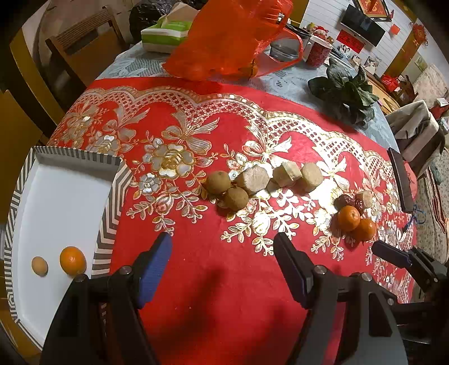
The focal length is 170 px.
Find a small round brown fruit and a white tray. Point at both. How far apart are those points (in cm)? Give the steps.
Small round brown fruit: at (219, 181), depth ≈ 17.0 cm
White tray: at (80, 193), depth ≈ 16.4 cm
Gap in the image plane ≈ 17.8 cm
Depth gap = 17.0 - 16.4 = 0.6 cm
Straight-line distance = sqrt(gap in the image plane^2 + depth gap^2) = sqrt(17.8^2 + 0.6^2) = 17.8 cm
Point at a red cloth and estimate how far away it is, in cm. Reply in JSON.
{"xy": [223, 304], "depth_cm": 14.6}
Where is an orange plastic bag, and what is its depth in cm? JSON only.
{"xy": [215, 42], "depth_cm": 18.2}
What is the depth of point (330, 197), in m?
0.202
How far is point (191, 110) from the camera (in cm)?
22.6
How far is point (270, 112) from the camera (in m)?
0.242
